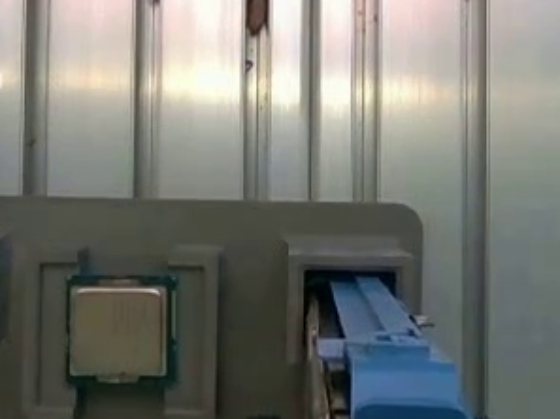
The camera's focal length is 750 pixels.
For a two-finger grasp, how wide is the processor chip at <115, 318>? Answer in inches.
1.3
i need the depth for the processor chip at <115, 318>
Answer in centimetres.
24.8
